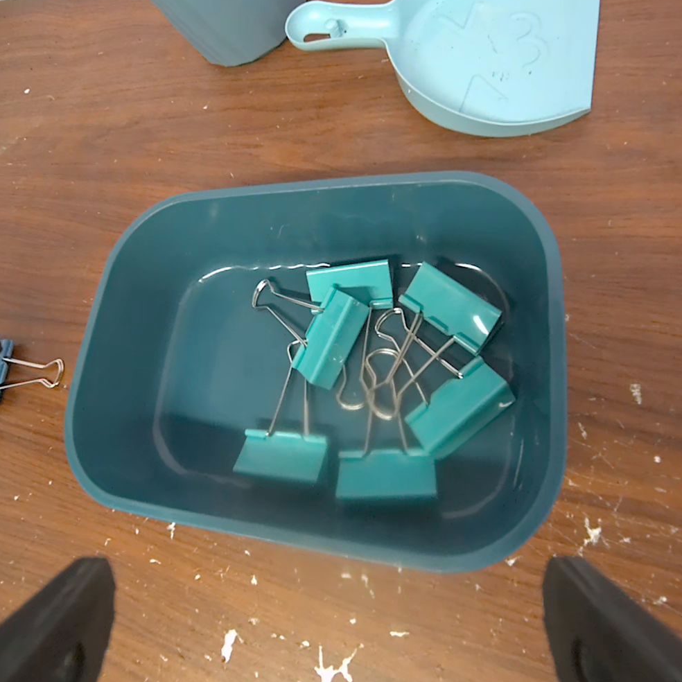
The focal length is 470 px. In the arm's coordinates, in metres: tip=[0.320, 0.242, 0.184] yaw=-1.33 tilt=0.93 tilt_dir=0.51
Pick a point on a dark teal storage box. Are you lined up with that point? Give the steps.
Dark teal storage box: pixel (89, 405)
Spot straight below the gripper: (386, 566)
Gap right in the image ≈ -0.165 m
Gap up in the image ≈ 0.072 m
Image right, in the arm's axes = (cos(yaw), sin(yaw)) = (cos(-1.33), sin(-1.33)) = (0.238, -0.971)
Image up, in the arm's axes = (-sin(yaw), cos(yaw)) = (0.971, 0.238)
Move = gap right * image right + gap up * image up = -0.165 * (0.238, -0.971) + 0.072 * (0.971, 0.238) = (0.031, 0.177) m
Target = tip + move = (0.320, 0.242) + (0.031, 0.177) = (0.351, 0.419) m
Distance to move = sqrt(0.031^2 + 0.177^2) = 0.180 m
Lined up (within 0.02 m)? 0.180 >= 0.02, so no
